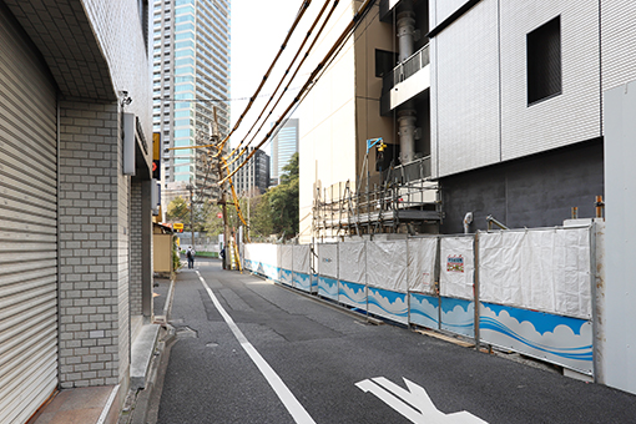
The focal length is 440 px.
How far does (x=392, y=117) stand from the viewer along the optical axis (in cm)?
2234

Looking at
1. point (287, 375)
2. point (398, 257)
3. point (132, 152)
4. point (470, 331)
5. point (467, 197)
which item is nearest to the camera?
point (132, 152)

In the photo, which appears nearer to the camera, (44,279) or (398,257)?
(44,279)

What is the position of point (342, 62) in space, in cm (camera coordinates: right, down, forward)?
(131, -798, 2319)

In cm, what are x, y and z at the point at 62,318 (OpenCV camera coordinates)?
(-288, 120, 502)

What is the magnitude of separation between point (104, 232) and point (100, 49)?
2163 millimetres

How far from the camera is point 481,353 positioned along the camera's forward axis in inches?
315

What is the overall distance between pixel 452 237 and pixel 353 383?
160 inches

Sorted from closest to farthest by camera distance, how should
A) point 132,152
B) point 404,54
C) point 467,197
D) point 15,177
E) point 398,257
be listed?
point 15,177 → point 132,152 → point 398,257 → point 467,197 → point 404,54

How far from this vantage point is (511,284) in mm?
7590

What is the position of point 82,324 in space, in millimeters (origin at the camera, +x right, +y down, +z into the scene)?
(-2679, 1284, 5068)

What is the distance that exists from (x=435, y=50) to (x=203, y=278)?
18.0m

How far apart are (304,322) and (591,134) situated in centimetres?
807

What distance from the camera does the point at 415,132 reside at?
21.1 metres

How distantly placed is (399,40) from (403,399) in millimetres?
19848

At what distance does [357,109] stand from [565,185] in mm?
12910

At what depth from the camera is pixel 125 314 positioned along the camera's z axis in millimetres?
5961

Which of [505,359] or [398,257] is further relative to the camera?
[398,257]

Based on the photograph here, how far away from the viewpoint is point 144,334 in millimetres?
8867

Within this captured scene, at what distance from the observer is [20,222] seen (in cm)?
392

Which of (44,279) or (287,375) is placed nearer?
(44,279)

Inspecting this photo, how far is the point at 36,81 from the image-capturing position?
4252mm

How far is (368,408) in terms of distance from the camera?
5.44 meters
